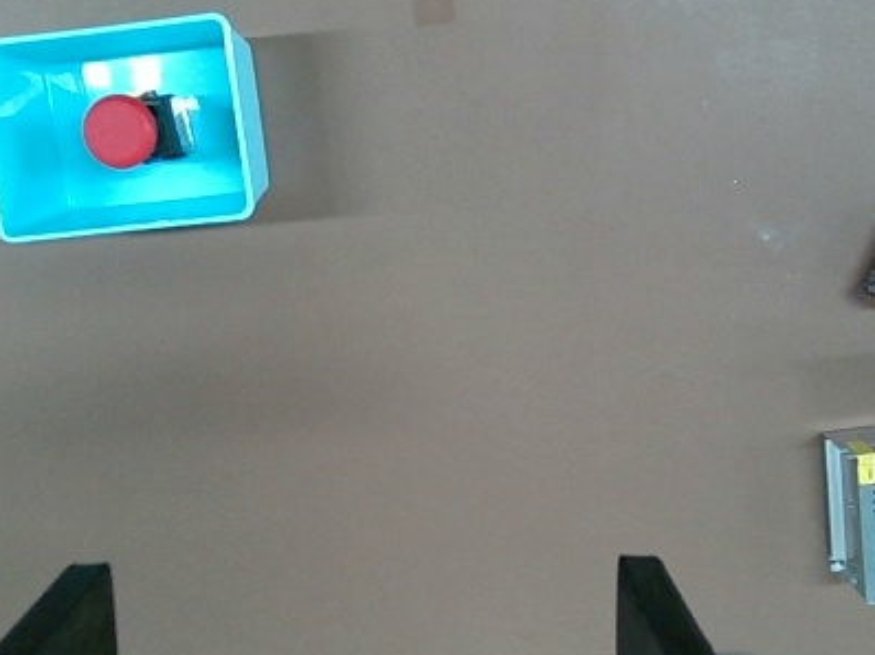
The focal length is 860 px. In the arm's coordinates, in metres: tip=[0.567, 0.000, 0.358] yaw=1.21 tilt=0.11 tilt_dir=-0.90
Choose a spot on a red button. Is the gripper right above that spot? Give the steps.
Red button: at (122, 132)
Spot straight below the gripper: (442, 247)
Offset right in the image ≈ -0.165 m
Offset up in the image ≈ 0.076 m
Image right, in the arm's axes = (cos(yaw), sin(yaw)) = (cos(1.21), sin(1.21)) = (0.353, 0.936)
Image up, in the arm's axes = (-sin(yaw), cos(yaw)) = (-0.936, 0.353)
Move = offset right × image right + offset up × image up = -0.165 × (0.353, 0.936) + 0.076 × (-0.936, 0.353) = (-0.129, -0.128) m
Goal = tip + move = (0.567, 0.000) + (-0.129, -0.128) = (0.438, -0.128) m
Length of the move = √((-0.129)² + (-0.128)²) = 0.182 m
Lined up (within 0.02 m)? 0.182 ≥ 0.02, so no
